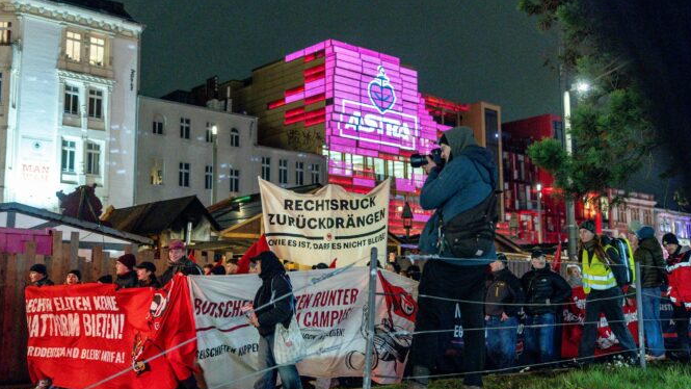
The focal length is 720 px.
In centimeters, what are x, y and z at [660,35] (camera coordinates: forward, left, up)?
(172, -76, 38)

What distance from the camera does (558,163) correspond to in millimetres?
12651

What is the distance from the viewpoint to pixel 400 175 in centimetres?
6855

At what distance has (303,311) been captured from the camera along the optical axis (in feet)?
30.0

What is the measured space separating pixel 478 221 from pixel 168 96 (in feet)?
208

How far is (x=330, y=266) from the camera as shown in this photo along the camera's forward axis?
11406mm

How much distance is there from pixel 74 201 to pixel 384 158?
45474 mm

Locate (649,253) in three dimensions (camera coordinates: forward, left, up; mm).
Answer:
(10553, -4497, -867)

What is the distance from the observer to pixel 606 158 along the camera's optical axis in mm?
11868

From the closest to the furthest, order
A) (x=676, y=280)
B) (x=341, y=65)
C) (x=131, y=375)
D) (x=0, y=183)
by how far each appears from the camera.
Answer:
1. (x=131, y=375)
2. (x=676, y=280)
3. (x=0, y=183)
4. (x=341, y=65)

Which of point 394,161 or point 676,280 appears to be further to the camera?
point 394,161

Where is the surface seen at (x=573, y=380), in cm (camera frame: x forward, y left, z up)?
(653, -208, -169)

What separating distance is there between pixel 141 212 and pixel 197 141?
2561 centimetres

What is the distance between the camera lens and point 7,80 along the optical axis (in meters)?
40.7

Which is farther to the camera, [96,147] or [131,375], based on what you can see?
[96,147]

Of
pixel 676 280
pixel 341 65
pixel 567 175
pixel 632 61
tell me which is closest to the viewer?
pixel 632 61

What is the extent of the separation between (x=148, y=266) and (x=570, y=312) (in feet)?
21.6

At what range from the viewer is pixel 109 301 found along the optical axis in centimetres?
904

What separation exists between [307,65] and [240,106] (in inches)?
438

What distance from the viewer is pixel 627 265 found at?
30.3 feet

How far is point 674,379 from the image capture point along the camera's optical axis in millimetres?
6215

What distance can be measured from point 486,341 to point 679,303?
2920mm

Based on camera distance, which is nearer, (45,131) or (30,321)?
(30,321)
